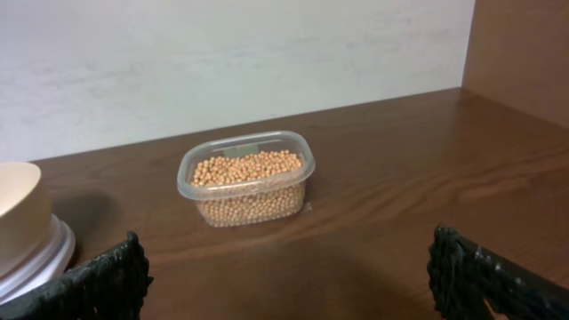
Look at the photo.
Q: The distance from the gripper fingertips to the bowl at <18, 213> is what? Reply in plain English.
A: It's 11.7 inches.
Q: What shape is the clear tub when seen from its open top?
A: It is a rectangle with rounded corners.
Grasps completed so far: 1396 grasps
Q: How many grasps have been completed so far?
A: 1396 grasps
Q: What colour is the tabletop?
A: Dark brown
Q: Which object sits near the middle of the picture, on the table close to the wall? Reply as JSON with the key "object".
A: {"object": "clear plastic container of small beige balls"}
